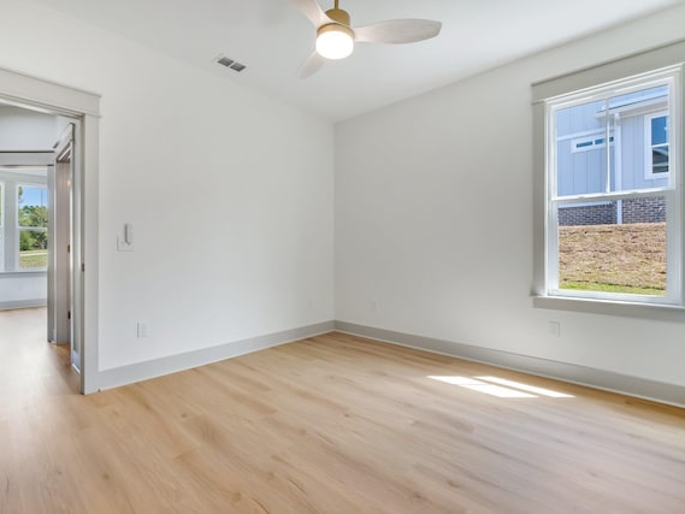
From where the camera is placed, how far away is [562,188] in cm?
299

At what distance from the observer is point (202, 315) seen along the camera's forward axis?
318cm

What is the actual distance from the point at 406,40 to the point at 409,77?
1.39m

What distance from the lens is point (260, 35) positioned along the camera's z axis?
2658 mm

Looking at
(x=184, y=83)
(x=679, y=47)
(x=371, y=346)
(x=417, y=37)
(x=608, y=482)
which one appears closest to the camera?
(x=608, y=482)

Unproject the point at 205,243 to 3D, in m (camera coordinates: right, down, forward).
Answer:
(-1.35, -0.13, 3.20)

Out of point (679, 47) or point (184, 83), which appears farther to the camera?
point (184, 83)

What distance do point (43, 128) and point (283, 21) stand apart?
379cm

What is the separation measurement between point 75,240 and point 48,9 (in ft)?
5.55

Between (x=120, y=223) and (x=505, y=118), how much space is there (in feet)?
11.5

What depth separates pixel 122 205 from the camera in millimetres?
2645

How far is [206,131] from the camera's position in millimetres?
3194

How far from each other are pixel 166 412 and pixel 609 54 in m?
4.19

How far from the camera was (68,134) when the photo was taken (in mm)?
3161

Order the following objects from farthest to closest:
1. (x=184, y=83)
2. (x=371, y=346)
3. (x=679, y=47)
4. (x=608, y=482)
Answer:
(x=371, y=346) > (x=184, y=83) > (x=679, y=47) > (x=608, y=482)

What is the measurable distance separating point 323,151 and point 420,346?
275 cm

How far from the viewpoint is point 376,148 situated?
13.5 feet

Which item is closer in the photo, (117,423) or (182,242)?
(117,423)

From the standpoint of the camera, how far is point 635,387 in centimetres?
259

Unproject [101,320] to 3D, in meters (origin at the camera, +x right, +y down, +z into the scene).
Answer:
(-1.90, 0.50, 2.54)

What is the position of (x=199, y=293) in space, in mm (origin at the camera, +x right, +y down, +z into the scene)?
(-1389, 350, 3159)

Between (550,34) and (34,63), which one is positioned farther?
(550,34)

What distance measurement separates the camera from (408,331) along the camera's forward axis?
12.6 feet
